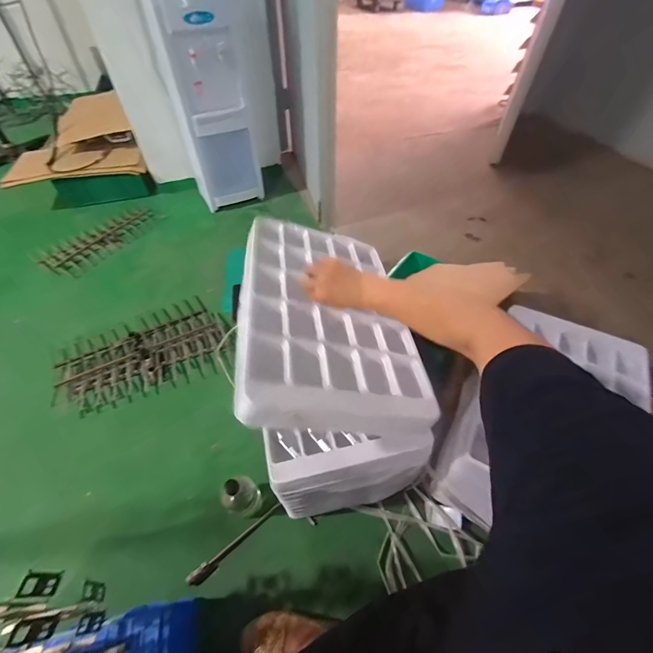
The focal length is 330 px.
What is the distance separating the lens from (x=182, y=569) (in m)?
0.720

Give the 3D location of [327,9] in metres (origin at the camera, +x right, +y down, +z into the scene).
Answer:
(0.002, -0.920, 0.953)

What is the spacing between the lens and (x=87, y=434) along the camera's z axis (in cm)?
121.5

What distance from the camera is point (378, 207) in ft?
5.789

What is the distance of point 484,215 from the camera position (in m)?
1.632

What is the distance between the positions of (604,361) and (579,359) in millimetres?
56

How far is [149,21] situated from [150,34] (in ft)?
0.185

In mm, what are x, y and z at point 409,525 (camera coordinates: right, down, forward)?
(197, 470, 776)

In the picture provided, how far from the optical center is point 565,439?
0.259 metres

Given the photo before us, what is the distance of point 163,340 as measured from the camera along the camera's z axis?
1.113m

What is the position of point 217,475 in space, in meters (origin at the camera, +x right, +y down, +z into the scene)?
(-0.288, 0.393, 0.863)

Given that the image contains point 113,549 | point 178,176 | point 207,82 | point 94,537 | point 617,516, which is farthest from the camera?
point 178,176

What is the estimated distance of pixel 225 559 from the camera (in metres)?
0.747

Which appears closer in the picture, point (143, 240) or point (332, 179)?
point (332, 179)

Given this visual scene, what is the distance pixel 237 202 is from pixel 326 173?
0.509m

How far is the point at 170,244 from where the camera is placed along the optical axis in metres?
1.587

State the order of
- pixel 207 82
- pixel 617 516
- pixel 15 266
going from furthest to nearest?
1. pixel 15 266
2. pixel 207 82
3. pixel 617 516

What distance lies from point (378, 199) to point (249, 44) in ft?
2.902

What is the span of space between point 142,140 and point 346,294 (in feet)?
4.893

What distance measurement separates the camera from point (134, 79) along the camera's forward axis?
4.407 ft

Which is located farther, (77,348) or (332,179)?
(332,179)

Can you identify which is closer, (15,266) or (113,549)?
(113,549)

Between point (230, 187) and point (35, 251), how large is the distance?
858 millimetres
